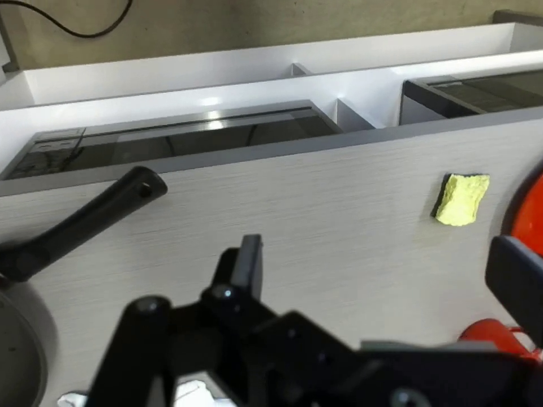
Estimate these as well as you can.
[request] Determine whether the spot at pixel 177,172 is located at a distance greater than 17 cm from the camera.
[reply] yes
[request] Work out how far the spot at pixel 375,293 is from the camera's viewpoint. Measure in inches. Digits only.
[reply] 21.9
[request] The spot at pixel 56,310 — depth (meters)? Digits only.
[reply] 0.476
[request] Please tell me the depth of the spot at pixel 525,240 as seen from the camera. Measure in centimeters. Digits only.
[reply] 53.2
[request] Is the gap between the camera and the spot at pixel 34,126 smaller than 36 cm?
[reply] no
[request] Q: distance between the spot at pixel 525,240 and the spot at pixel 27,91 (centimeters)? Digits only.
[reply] 113.6
